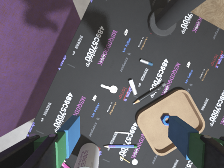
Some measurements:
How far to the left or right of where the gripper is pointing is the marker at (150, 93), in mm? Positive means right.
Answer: 110
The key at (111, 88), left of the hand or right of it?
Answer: left
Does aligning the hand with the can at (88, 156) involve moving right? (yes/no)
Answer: no
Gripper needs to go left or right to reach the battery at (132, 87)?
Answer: right
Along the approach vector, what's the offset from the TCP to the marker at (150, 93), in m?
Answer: 0.280
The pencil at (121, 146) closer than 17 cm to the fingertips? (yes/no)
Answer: no
